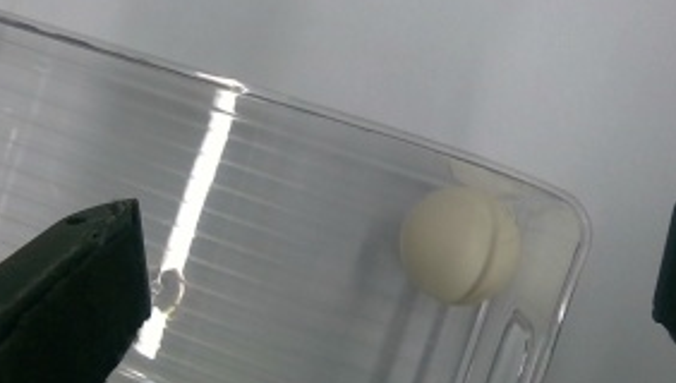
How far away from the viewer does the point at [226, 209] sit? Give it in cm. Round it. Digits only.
22

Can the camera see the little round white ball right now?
Yep.

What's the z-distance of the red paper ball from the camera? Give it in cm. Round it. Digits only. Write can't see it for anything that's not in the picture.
can't see it

